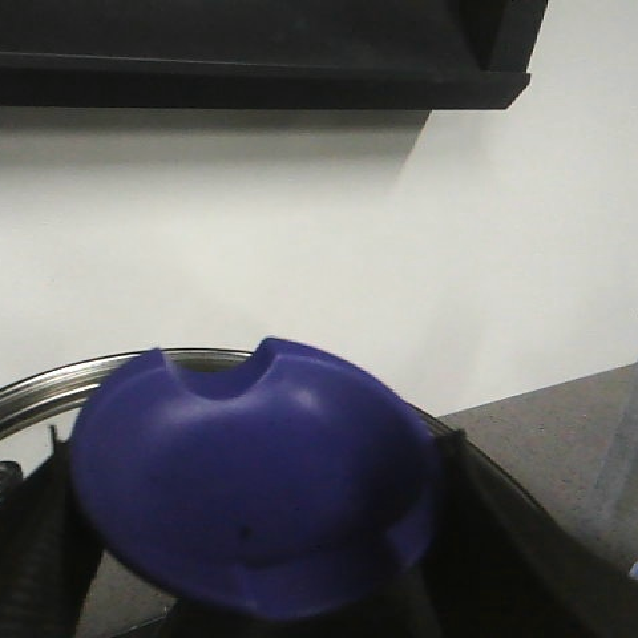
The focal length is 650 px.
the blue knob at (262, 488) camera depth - 4.3 inches
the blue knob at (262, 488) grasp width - 2.3 inches
